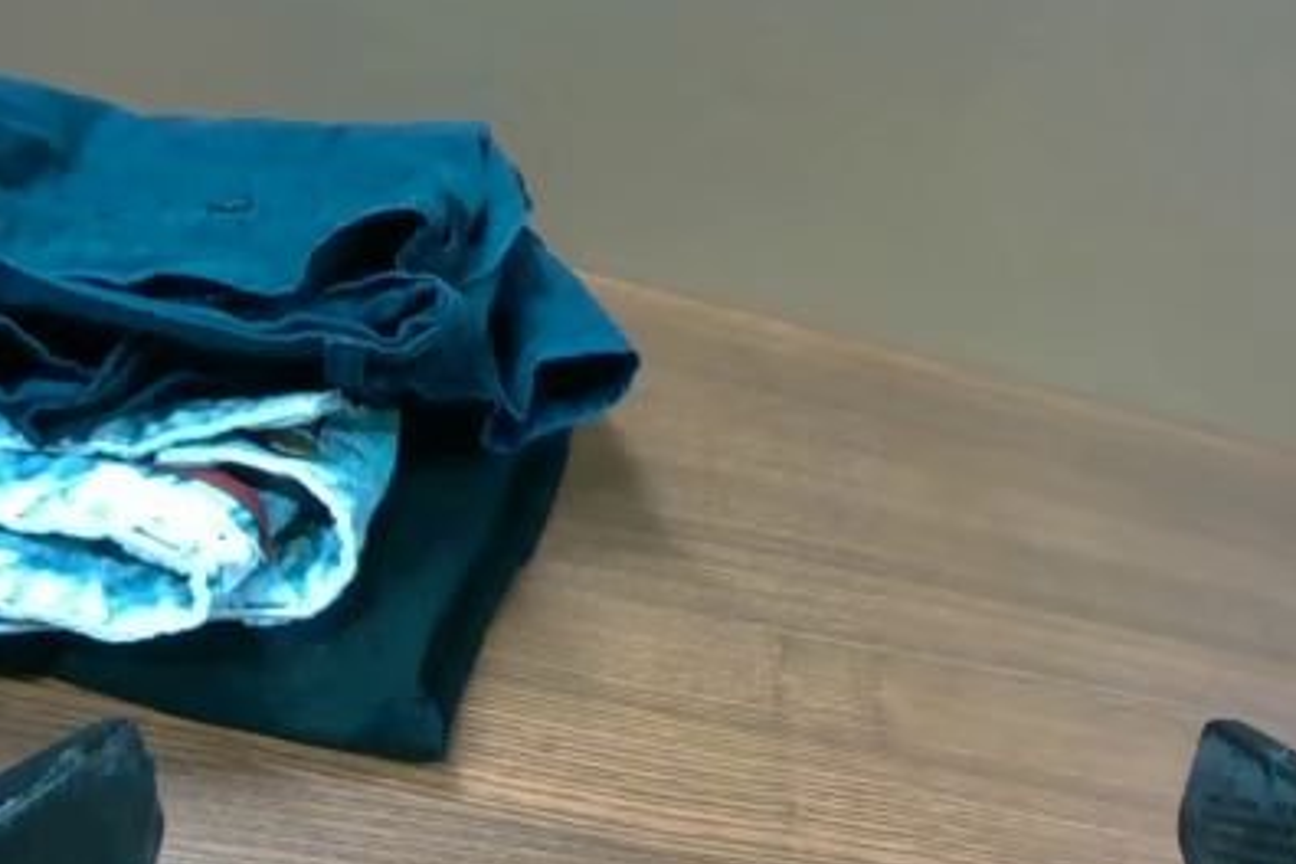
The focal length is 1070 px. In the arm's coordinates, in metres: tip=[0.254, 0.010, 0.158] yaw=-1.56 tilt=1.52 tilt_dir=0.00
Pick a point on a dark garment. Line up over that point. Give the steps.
Dark garment: at (122, 263)
Spot straight below the gripper: below the picture
Offset right in the picture ≈ -0.142 m
Offset up in the picture ≈ 0.209 m
Picture right, in the arm's axes = (cos(yaw), sin(yaw)) = (cos(-1.56), sin(-1.56)) = (0.011, -1.000)
Picture up, in the arm's axes = (-sin(yaw), cos(yaw)) = (1.000, 0.011)
Move = offset right × picture right + offset up × picture up = -0.142 × (0.011, -1.000) + 0.209 × (1.000, 0.011) = (0.207, 0.144) m
Goal = tip + move = (0.254, 0.010) + (0.207, 0.144) = (0.461, 0.154) m
Distance to move = √(0.207² + 0.144²) = 0.252 m
Lined up already (within 0.02 m)? 0.252 ≥ 0.02, so no
